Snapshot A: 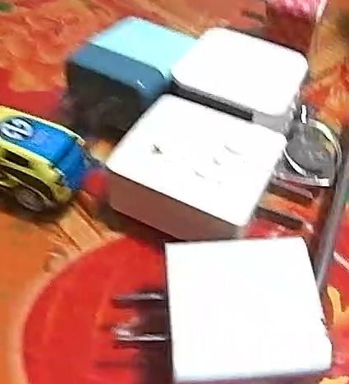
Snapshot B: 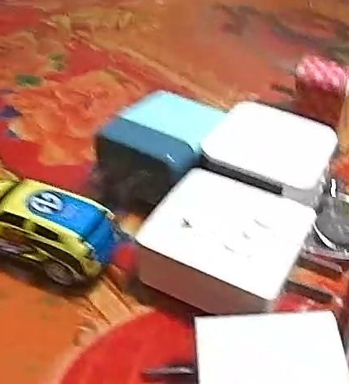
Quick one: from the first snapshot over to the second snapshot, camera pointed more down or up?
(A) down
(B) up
(B) up
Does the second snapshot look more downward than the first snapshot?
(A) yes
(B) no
(B) no
